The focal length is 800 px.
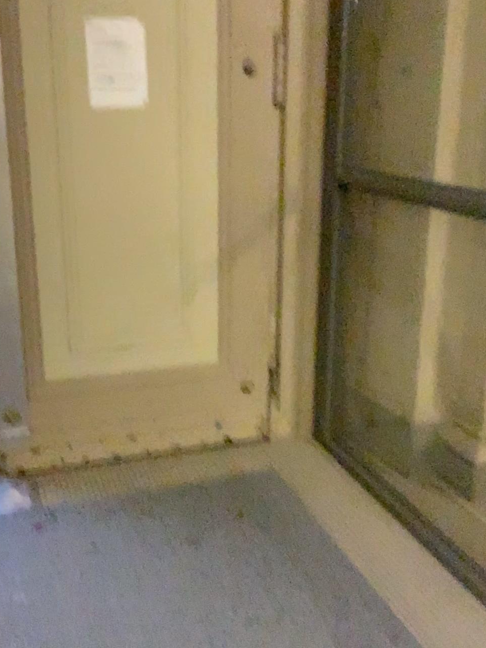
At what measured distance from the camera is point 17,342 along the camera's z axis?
9.64 feet

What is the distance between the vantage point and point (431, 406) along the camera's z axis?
121 inches

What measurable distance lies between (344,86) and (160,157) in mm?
760

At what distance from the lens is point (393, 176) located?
3063 mm

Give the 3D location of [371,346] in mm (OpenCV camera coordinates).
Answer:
(522, 90, 3244)

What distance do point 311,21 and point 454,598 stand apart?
208 cm

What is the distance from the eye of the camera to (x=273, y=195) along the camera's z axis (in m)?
3.14

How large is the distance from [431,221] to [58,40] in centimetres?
147

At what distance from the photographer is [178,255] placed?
307 cm

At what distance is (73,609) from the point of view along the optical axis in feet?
7.78

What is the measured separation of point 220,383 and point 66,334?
65 centimetres

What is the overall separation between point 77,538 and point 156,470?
51cm

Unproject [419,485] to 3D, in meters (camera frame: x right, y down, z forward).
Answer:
(0.69, 0.63, 3.10)

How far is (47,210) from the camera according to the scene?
2.86 meters

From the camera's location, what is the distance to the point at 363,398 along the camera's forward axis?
329cm

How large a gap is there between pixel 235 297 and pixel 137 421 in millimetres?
626

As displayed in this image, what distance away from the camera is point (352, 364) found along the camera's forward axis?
329 centimetres

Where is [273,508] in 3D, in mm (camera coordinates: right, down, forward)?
(113, 683, 2972)
